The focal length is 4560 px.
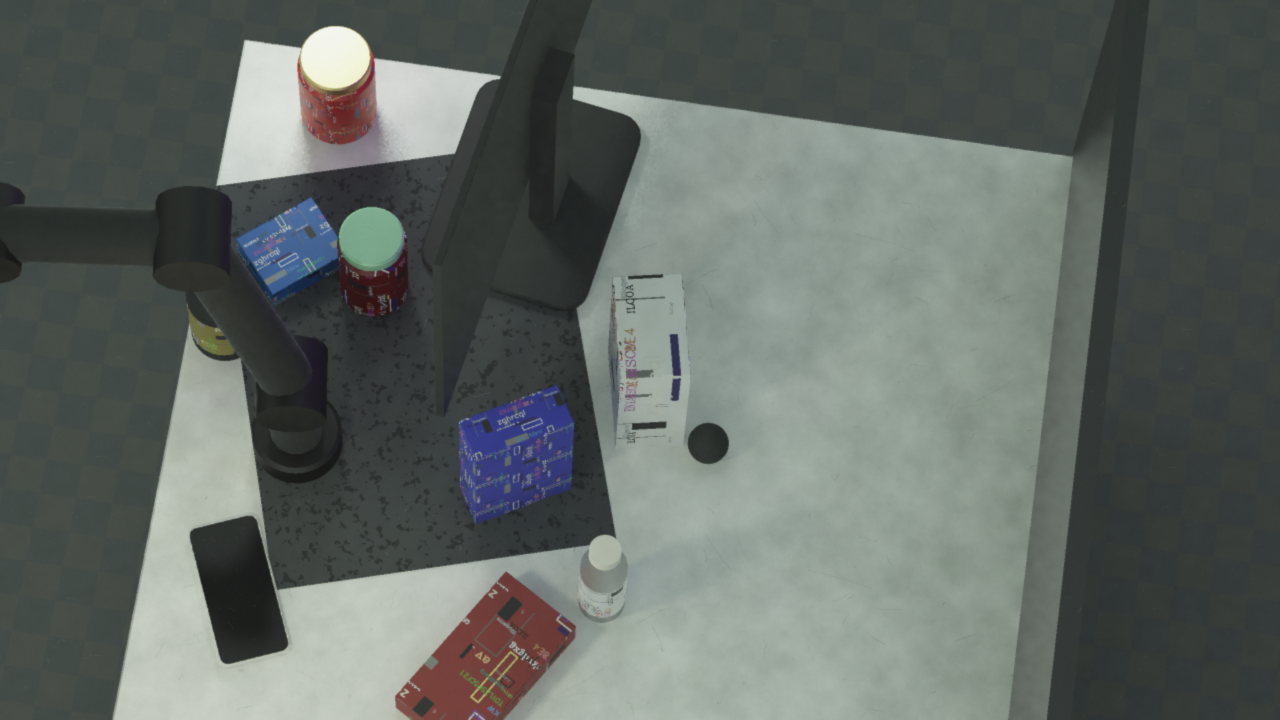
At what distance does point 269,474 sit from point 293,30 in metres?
1.017

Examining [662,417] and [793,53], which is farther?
[793,53]

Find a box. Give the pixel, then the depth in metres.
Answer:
(648, 360), 4.226 metres

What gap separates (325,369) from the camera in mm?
4234

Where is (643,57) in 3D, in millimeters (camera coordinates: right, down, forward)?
(4, -348, 5248)

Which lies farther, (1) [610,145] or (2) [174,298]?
(2) [174,298]

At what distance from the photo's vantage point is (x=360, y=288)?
14.308 feet

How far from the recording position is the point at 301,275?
4410 millimetres

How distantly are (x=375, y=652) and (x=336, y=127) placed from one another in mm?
529

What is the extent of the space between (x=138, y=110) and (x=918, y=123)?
0.892 m

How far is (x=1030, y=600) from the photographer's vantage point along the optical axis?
421.5 centimetres

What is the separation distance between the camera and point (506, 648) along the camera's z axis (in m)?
4.264

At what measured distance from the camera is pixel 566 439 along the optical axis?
4238 millimetres

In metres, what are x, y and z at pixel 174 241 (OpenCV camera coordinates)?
(-0.398, -0.101, 3.897)

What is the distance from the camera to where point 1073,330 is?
13.630ft

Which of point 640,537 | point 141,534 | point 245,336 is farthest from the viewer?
point 141,534

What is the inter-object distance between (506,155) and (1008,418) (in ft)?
1.922

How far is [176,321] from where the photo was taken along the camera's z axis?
5.103 metres
